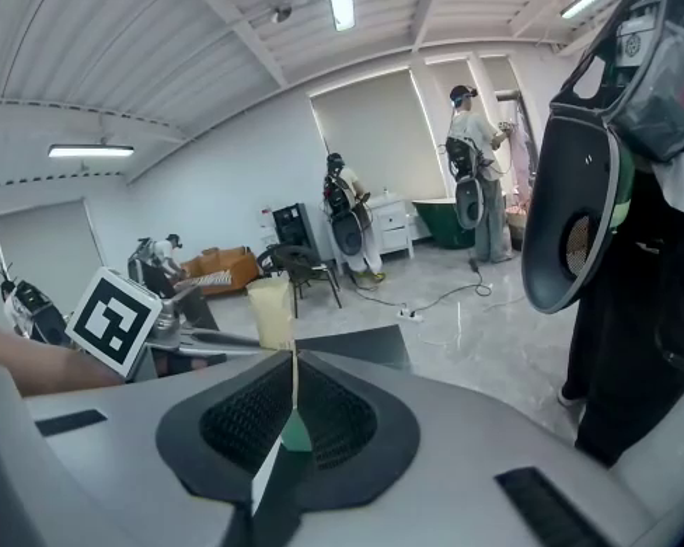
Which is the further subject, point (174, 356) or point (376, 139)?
point (376, 139)

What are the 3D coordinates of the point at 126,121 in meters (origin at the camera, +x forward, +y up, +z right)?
(1.325, 1.805, -2.549)

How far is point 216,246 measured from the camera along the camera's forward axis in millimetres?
3141

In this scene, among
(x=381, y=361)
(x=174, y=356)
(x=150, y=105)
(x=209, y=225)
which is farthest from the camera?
(x=209, y=225)

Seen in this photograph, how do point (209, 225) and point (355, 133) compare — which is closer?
point (355, 133)

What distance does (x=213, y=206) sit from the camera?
2.898 meters

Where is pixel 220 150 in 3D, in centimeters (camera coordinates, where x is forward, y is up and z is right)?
(258.4, 189.8, -184.2)

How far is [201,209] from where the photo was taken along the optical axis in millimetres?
2911

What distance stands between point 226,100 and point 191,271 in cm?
285.0

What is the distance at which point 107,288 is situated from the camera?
0.107 metres

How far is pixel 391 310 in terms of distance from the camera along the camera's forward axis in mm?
1798

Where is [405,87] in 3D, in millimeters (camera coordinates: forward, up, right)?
(2359, 2583, 1037)

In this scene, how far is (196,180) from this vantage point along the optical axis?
2.734 meters

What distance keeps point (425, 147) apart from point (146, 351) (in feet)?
11.279

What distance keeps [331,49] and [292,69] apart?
0.583 m

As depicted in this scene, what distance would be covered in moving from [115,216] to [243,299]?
10.169ft

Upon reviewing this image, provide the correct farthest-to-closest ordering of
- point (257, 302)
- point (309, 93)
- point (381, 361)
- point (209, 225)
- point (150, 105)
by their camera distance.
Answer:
point (209, 225), point (309, 93), point (150, 105), point (381, 361), point (257, 302)

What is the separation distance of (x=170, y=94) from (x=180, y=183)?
5.358 ft

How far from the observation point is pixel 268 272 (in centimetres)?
251.3

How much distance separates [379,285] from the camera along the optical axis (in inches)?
87.99

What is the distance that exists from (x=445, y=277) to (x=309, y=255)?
1379mm

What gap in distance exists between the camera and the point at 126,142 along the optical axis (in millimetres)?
1749

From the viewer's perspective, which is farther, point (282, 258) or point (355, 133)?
point (355, 133)
